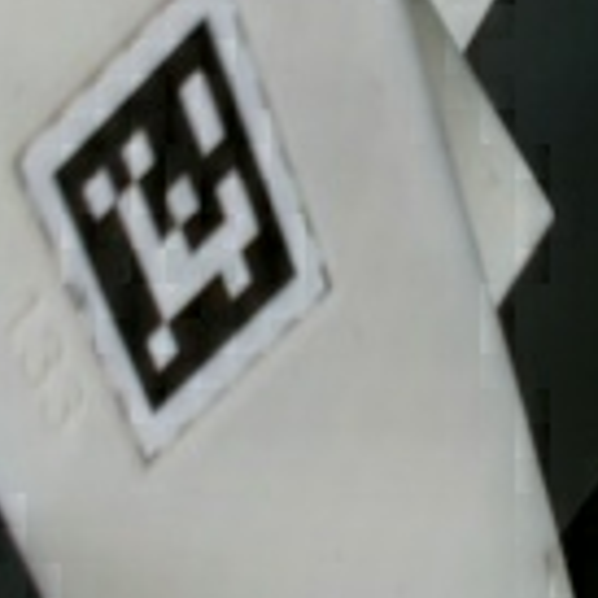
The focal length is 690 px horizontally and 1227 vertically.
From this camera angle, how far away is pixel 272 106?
7.3 cm

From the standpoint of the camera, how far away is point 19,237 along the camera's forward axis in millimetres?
73

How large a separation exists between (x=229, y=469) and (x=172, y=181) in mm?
21

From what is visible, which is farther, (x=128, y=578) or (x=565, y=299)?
(x=565, y=299)

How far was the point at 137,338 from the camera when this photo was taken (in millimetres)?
77

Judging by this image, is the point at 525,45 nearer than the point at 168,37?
No

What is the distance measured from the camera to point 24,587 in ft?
0.988

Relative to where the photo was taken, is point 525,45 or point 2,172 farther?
point 525,45

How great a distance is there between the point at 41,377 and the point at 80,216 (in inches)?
0.47

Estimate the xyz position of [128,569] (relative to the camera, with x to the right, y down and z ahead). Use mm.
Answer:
(-20, 18, 83)

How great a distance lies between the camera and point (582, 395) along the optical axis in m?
0.307

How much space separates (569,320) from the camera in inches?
11.63

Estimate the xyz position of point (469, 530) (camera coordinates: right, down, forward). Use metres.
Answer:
(0.021, 0.016, 0.087)

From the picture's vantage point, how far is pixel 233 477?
3.23 inches

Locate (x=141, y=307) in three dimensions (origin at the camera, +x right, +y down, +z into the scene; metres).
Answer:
(-0.017, 0.001, 0.076)

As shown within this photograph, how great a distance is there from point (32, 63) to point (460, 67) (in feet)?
0.236

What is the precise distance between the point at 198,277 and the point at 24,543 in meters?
0.028

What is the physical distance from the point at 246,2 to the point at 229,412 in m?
0.027

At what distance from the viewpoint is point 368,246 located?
0.077 meters

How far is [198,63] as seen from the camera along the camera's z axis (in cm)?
7.1
